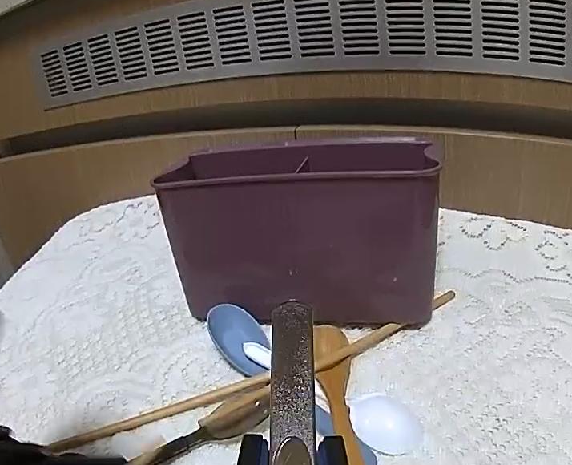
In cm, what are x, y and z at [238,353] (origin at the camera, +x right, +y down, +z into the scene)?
(-3.1, 7.8, 31.3)

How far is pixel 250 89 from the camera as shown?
0.436m

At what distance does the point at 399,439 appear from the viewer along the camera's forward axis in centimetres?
24.6

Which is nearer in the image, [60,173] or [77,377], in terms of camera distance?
[77,377]

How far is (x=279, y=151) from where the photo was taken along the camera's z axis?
1.188 feet

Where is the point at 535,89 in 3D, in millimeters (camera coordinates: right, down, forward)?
(196, -122, 349)

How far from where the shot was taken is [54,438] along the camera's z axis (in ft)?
0.905

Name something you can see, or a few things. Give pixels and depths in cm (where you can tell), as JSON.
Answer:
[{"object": "speckled metal spoon", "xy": [293, 386], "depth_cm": 12.7}, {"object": "purple two-compartment utensil holder", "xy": [304, 234], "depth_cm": 29.7}, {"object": "lace-covered table", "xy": [536, 402]}, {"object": "white spoon", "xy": [388, 422], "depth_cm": 25.6}]

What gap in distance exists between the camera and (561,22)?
0.313 metres

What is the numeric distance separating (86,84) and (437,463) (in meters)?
0.484

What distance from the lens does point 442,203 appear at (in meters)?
0.427

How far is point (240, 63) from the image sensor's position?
425mm

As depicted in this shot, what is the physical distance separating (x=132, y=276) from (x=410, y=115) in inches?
11.12

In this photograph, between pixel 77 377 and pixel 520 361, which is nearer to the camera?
pixel 520 361

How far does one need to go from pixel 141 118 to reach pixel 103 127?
0.056 m

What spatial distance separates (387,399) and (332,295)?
76 mm

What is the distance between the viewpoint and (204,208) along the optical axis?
0.312m

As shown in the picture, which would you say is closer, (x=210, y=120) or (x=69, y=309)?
(x=69, y=309)
